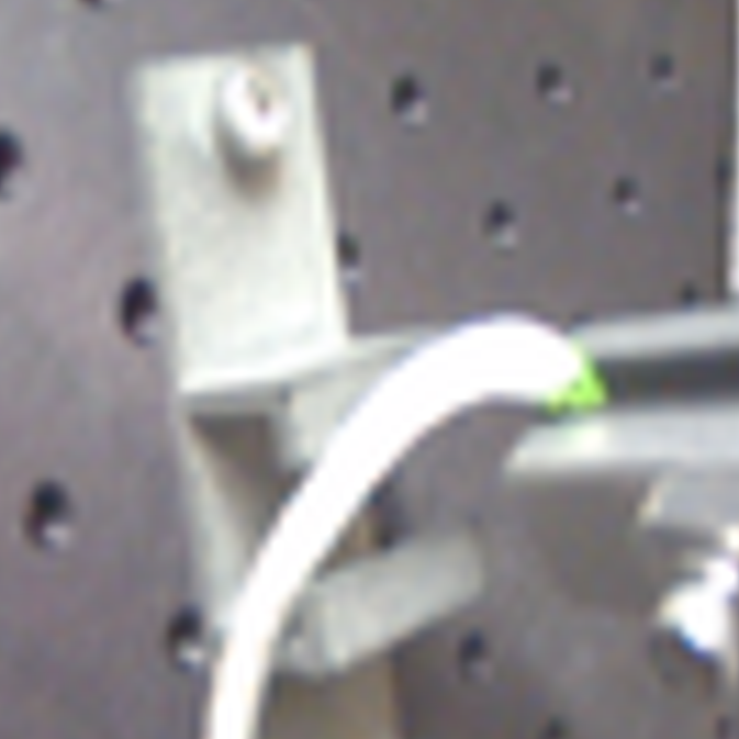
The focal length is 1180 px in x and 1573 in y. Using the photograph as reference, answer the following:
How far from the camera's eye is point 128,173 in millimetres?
156

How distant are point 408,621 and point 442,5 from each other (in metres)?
0.084

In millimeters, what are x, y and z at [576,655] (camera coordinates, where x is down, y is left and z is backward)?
(39, -38, -209)

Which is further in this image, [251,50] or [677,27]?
[677,27]

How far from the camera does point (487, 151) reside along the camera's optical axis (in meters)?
0.199

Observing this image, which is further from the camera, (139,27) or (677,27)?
(677,27)

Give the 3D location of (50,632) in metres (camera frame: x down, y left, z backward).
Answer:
(0.025, 0.041, -0.147)

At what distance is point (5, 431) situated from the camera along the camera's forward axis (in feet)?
0.472

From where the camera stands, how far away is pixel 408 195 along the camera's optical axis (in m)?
0.187

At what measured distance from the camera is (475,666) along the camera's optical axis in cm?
19.6

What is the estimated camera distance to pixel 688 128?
23.6 cm

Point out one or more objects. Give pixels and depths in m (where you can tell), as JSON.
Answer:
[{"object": "cable", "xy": [251, 711]}, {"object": "fixture", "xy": [251, 263], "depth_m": 0.165}]

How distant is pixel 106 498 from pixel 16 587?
15mm

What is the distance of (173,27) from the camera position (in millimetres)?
161

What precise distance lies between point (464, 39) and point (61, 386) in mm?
85

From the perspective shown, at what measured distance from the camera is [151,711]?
155mm

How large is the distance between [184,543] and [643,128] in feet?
0.383

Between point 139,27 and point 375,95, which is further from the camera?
point 375,95
